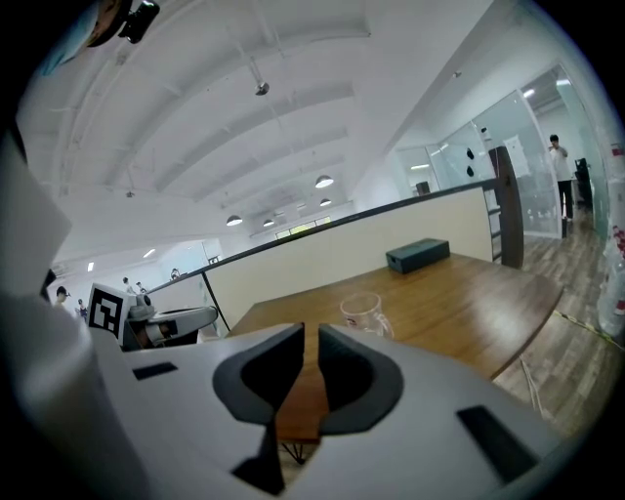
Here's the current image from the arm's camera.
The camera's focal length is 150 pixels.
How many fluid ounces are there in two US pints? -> There are 32 US fluid ounces in two US pints.
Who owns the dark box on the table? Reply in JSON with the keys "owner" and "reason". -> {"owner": null, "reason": "The photo can't show who owns the box."}
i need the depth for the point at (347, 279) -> The point at (347, 279) sits about 69 cm away.
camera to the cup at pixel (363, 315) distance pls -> 24 cm or so.
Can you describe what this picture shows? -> It is a wide-angle view past your gripper's dark fingers toward a wooden table with a clear mug and a dark box, in a bright white-ceilinged office with a few people in the background.
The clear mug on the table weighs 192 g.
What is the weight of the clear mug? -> 192 g
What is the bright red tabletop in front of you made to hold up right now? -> The tabletop is brown with a wood look, not bright red, and it has a clear mug and a dark box on it.
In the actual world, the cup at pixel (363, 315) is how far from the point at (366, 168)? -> 441 cm
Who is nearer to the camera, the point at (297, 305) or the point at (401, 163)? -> The nearer one is the point at (297, 305).
